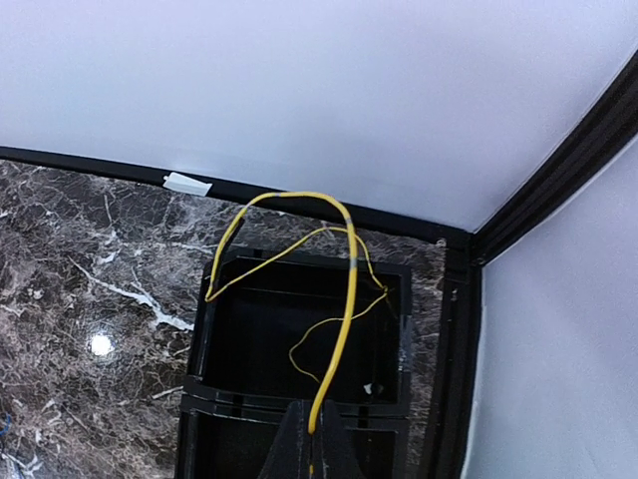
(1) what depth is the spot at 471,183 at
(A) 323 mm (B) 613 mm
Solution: A
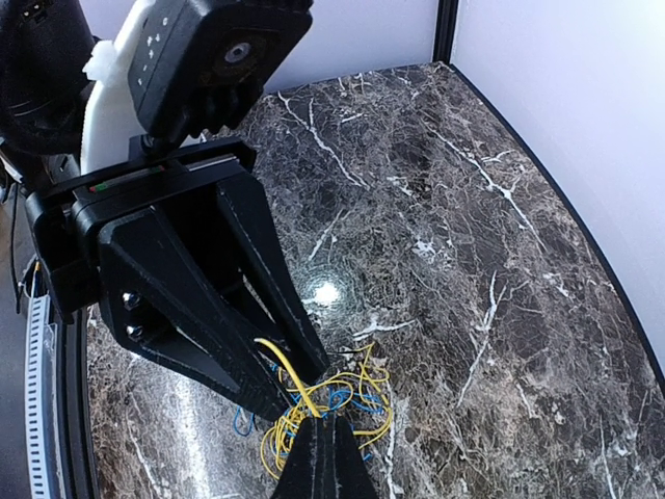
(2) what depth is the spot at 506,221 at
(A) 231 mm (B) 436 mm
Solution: B
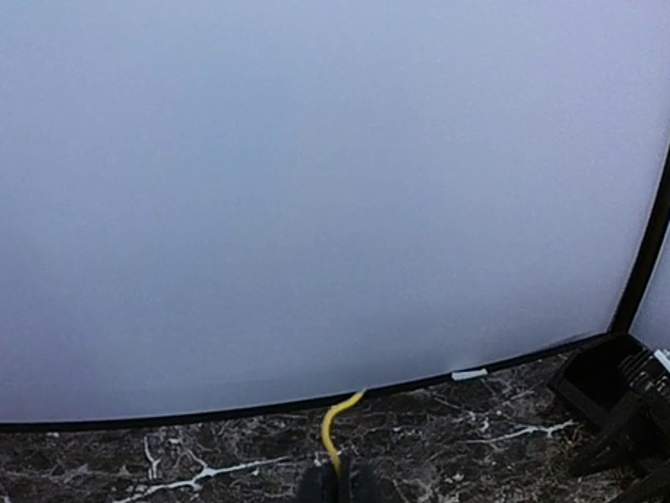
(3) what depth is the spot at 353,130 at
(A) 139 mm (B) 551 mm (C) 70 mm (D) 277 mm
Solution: B
